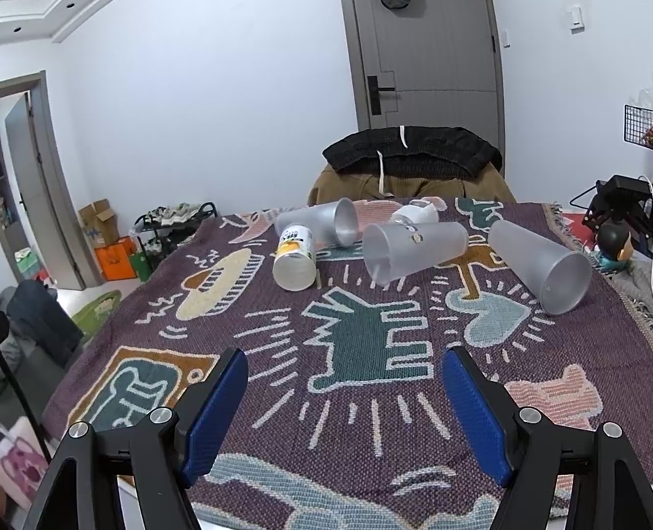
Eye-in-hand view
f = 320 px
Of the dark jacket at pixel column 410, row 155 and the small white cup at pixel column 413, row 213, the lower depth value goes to the small white cup.
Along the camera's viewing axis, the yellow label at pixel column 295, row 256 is 43.3 centimetres out.
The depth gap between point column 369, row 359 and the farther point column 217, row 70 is 127.9 centimetres.
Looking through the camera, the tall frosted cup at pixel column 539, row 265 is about 31.3 centimetres away.
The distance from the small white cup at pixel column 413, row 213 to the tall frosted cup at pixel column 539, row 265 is 23.0 centimetres.
